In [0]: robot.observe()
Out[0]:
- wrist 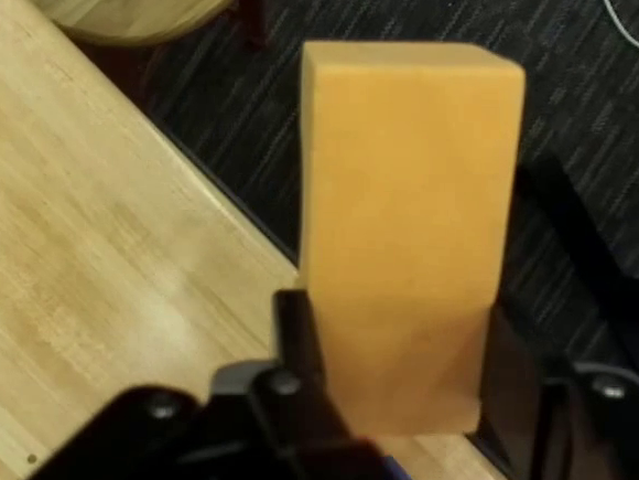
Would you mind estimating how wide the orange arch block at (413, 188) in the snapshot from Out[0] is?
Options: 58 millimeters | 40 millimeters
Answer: 40 millimeters
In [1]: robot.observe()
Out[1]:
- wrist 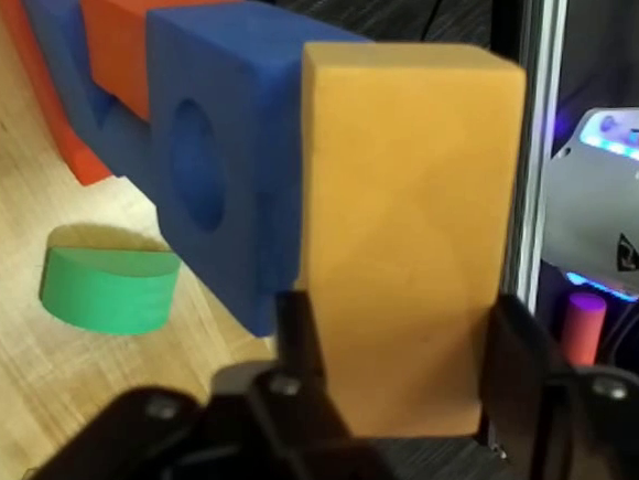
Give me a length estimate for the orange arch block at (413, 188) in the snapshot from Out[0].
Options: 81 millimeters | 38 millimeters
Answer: 81 millimeters
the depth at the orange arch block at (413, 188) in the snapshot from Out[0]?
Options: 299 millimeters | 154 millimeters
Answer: 154 millimeters
